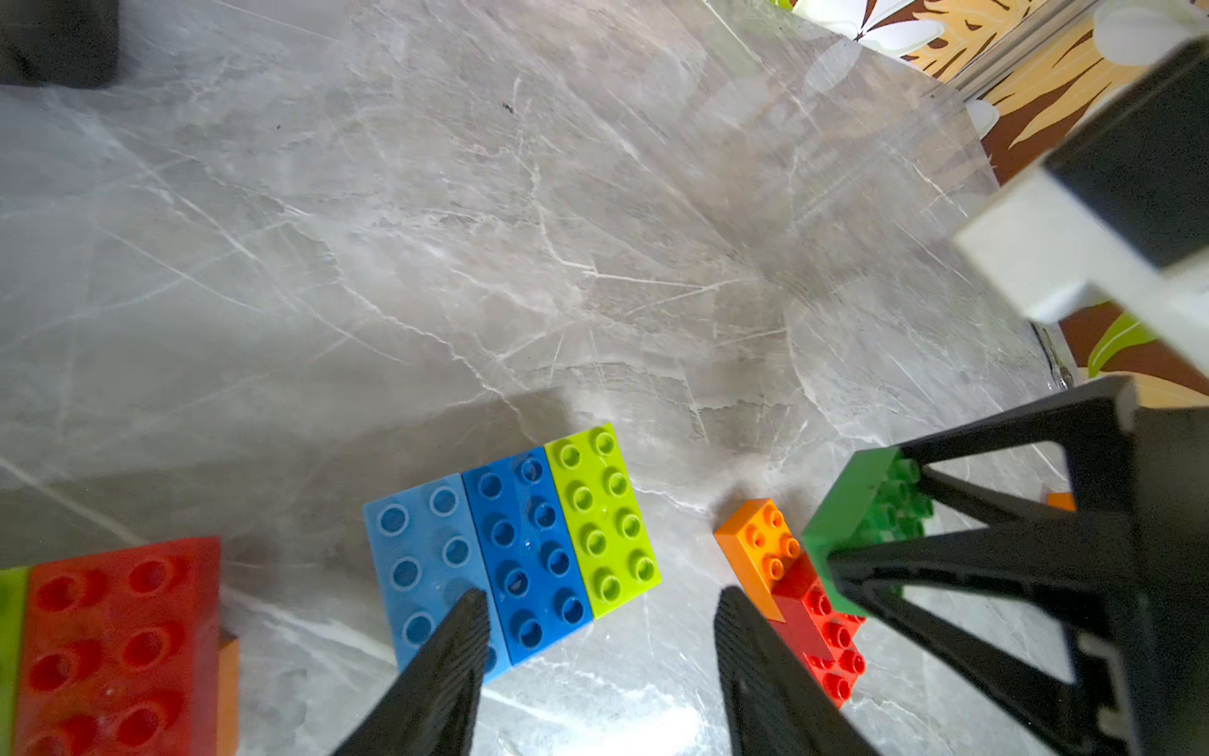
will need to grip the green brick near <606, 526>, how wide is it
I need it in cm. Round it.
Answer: Roughly 3 cm.
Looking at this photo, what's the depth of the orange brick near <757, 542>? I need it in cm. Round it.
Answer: About 22 cm from the camera.
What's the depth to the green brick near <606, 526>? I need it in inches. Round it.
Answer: Depth: 7 in.
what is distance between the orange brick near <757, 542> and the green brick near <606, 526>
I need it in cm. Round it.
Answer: Roughly 10 cm.
